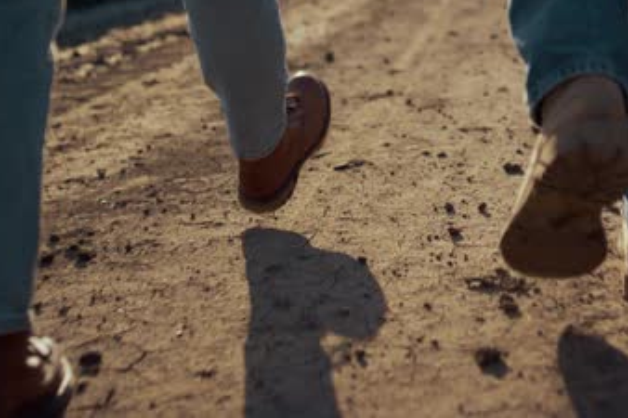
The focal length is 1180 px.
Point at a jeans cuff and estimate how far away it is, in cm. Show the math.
Position in the image: (571, 73)
Edges: (528, 91), (627, 77)
Size in pixels = √((627 − 528)² + (91 − 77)²) = 100 px
Physical size ≈ 11.8 cm
Distance = focal length × physical size ÷ size in pixels = 1180 × 11.8 ÷ 100 = 139.2 cm
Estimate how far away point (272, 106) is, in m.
1.812
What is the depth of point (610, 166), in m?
1.347
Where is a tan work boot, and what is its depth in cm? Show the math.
Position in the image: (571, 181)
Edges: (541, 275), (602, 77)
Size in pixels = √((602 − 541)² + (275 − 77)²) = 207 px
Physical size ≈ 24.2 cm
Distance = focal length × physical size ÷ size in pixels = 1180 × 24.2 ÷ 207 = 138.0 cm
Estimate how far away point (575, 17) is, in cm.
141.0
